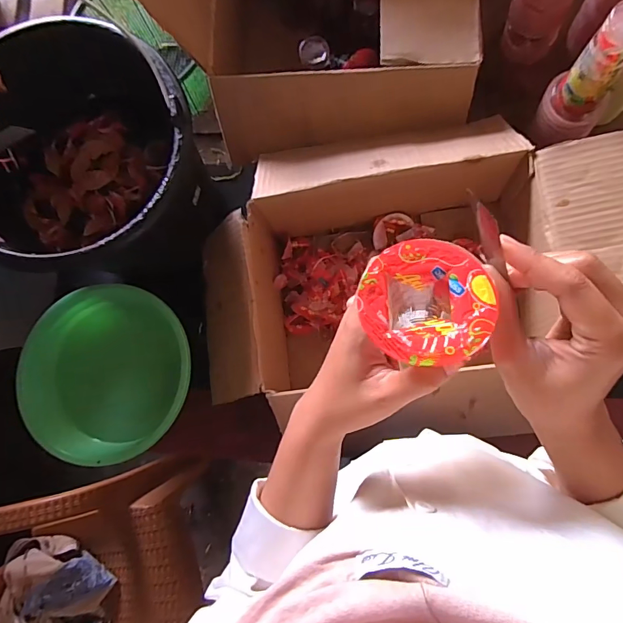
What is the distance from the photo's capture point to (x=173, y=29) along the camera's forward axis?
50.1 centimetres

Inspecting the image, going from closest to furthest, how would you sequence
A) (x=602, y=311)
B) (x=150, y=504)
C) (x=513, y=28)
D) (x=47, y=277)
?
1. (x=602, y=311)
2. (x=513, y=28)
3. (x=47, y=277)
4. (x=150, y=504)

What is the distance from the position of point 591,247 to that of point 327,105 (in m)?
0.356

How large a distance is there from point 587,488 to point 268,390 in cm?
31.2

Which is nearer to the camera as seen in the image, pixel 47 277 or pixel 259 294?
pixel 259 294

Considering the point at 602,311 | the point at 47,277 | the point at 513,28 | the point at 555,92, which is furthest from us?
the point at 47,277

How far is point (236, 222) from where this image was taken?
52.0 centimetres

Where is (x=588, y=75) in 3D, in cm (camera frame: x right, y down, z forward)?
(30.2, -25.2, 44.4)

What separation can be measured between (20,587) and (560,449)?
1132 mm

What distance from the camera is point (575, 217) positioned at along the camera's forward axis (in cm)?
43.7

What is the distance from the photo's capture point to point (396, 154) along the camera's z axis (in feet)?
1.705

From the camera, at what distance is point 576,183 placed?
1.450 ft

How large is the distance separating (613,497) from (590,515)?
0.021 m

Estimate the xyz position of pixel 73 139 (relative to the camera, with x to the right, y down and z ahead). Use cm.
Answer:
(-29.7, -21.4, 55.7)

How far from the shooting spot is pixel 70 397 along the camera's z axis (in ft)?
1.925

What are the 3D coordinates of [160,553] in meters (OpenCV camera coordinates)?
(-0.347, 0.569, 0.956)

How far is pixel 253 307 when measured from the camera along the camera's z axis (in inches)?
19.30

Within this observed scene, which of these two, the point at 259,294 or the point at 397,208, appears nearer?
the point at 259,294

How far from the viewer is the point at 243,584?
0.949ft

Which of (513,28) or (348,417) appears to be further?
(513,28)

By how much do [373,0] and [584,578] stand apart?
62.6cm

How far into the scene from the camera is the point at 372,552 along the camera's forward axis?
20.8cm

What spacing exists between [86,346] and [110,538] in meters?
0.643
